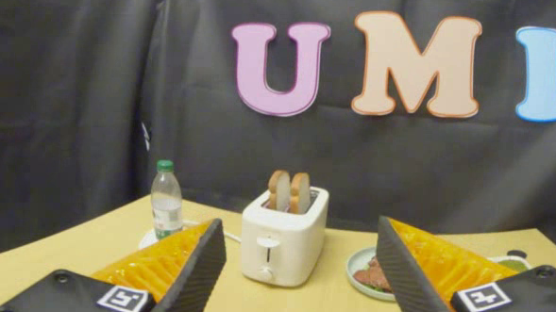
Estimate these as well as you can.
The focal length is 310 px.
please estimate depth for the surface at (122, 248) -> 590 millimeters.
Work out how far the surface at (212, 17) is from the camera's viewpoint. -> 892 millimeters.
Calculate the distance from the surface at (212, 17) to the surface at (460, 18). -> 762 millimeters.
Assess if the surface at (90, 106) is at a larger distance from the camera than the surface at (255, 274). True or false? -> True.
